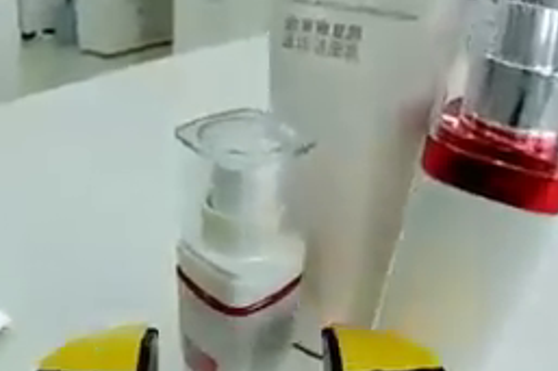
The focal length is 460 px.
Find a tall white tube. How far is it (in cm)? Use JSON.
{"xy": [361, 107], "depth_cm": 11.3}
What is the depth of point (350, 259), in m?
0.126
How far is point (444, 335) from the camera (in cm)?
9.9
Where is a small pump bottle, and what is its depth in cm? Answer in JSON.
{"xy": [239, 304], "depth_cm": 10.6}
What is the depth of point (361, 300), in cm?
13.1
